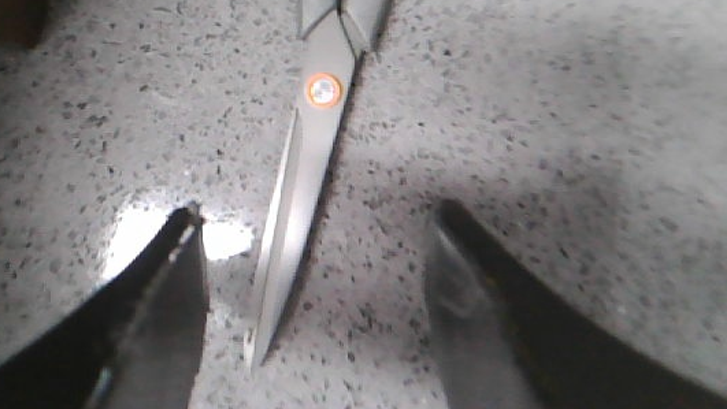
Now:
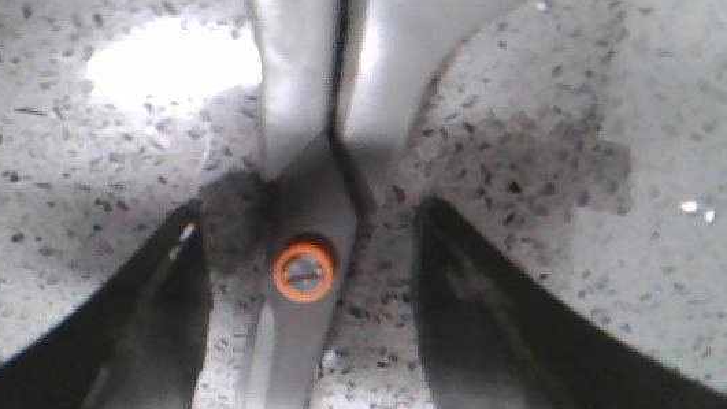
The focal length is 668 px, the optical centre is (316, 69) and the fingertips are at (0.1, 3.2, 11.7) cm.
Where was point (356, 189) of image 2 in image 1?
[352, 41]
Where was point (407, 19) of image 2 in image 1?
out of view
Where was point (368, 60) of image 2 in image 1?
out of view
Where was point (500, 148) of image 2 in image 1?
[437, 29]
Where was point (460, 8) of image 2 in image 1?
out of view
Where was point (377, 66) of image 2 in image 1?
out of view
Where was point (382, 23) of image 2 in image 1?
out of view
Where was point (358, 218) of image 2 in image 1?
[354, 59]
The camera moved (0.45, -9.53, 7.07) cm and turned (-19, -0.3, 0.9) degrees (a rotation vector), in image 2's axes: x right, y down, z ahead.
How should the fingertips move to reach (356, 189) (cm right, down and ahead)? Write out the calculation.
Same point in image 1: (352, 41)
Lens distortion: small
Without the rotation = (352, 41) rotated by (19, 0.3, -0.9) degrees = (356, -193)
Disparity in y = -193 - 189 = -382 px
Pixels from centre = -193 - 69 = -262 px
Depth = (focal length * move down - pixels from centre * move ahead) / disparity = (668 * (-9.53) - (-262) * 7.07) / (-382) = (-6366.04 - (-1852.34)) / (-382) = -4513.7 / (-382) = 11.8 cm
Right of the camera = (x - centre x) * depth / focal length = (356 - 316) * 11.8 / 668 = 0.7 cm
Down from the camera = (y - centre y) * depth / focal length = (189 - 69) * 11.8 / 668 = 2.1 cm
From the fingertips = (right, down, depth) - fingertips = (0.7, 2.1, 11.8) - (0.1, 3.2, 11.7) = (0.6, -1.1, 0.1) cm
Would closing now pinch that exact spot? yes
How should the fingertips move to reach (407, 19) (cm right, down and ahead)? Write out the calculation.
Same point in image 1: out of view, so can't triangulate
Depth ~ 10.9 cm
Right of the camera = (x - centre x) * depth / focal length = (407 - 316) * 10.9 / 668 = 1.5 cm
Down from the camera = (y - centre y) * depth / focal length = (19 - 69) * 10.9 / 668 = -0.8 cm
From the fingertips = (right, down, depth) - fingertips = (1.5, -0.8, 10.9) - (0.1, 3.2, 11.7) = (1.4, -4.0, -0.8) cm
Would closing now pinch that exact spot? no
